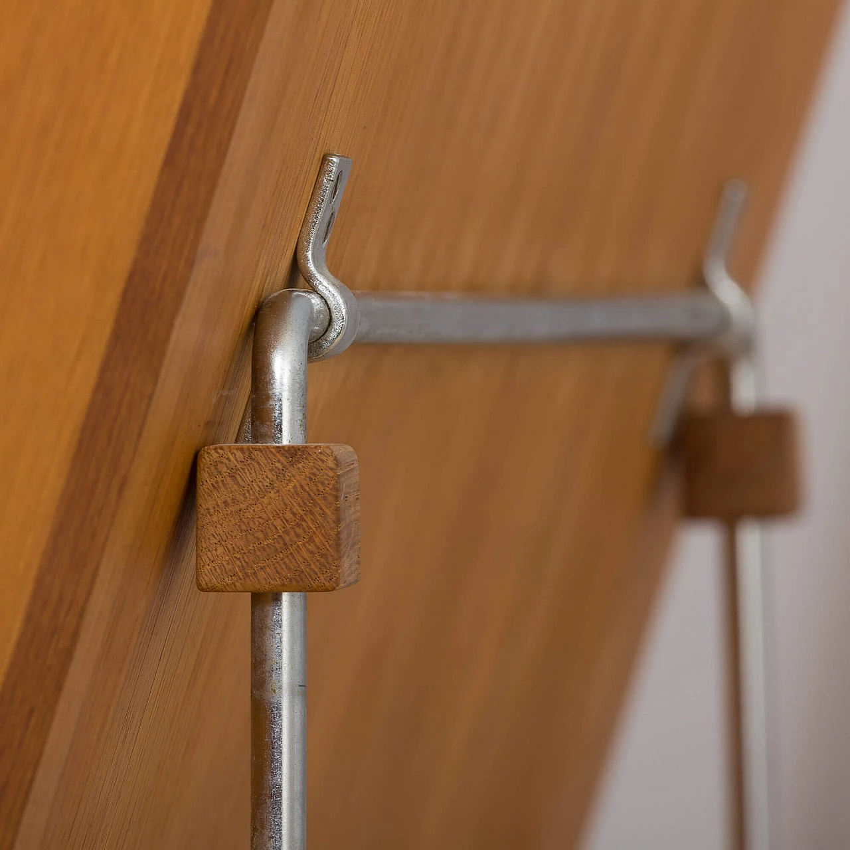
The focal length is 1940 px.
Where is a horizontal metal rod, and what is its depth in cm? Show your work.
Location: (536, 319)
Opposite edges: (360, 319), (729, 319)
Size in the image = 729 − 360 = 369 px
Physical size ≈ 7.5 cm
Depth = focal length × physical size ÷ size in the image = 1940 × 7.5 ÷ 369 = 39.4 cm
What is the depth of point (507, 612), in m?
0.46
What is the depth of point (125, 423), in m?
0.30
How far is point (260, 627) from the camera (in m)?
0.32
